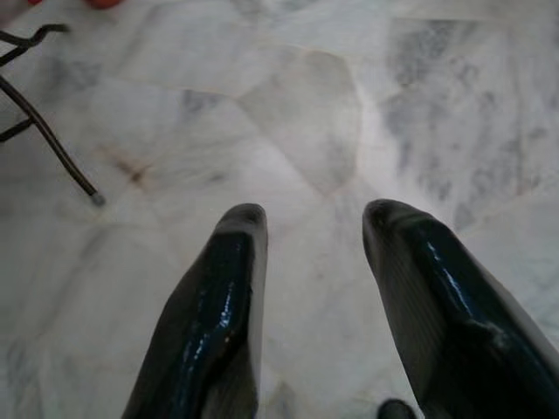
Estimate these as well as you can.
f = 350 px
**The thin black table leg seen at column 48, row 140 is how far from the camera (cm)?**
about 82.9 centimetres

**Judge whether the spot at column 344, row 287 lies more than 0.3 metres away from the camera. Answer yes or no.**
yes

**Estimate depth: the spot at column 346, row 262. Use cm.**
about 71.2 centimetres

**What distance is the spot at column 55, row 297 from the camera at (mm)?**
about 874 millimetres

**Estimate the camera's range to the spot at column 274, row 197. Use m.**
about 0.805 metres

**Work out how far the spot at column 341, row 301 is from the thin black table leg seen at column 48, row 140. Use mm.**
about 757 millimetres

